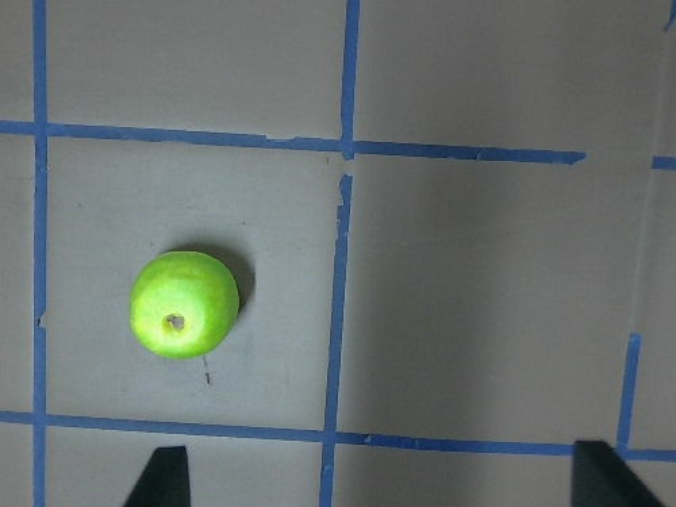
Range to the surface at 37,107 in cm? 47.9
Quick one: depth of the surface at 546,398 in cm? 51.7
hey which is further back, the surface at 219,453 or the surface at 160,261 surface at 219,453
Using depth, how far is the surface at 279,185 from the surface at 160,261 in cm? 10.8
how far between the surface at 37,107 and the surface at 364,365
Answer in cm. 32.9
